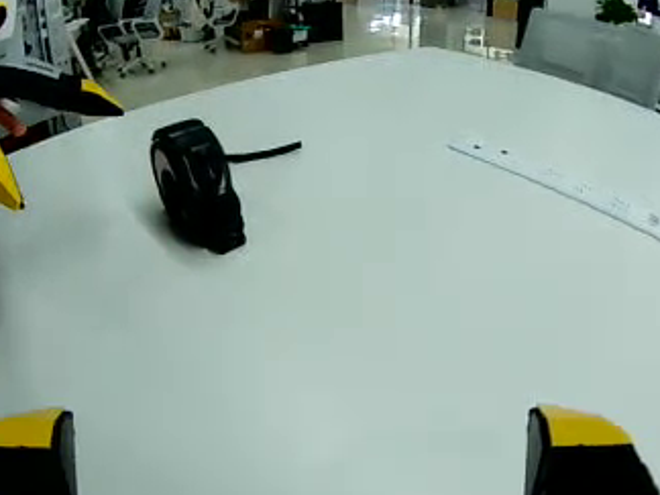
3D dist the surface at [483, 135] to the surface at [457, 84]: 0.26 meters
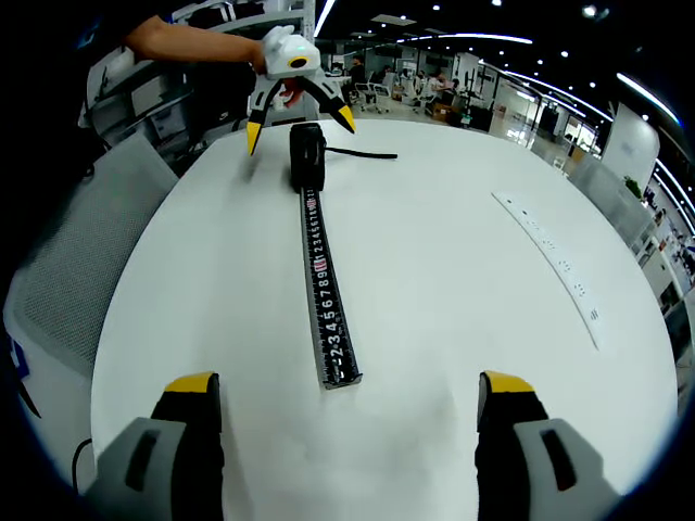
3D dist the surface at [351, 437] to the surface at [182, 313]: 0.18 meters
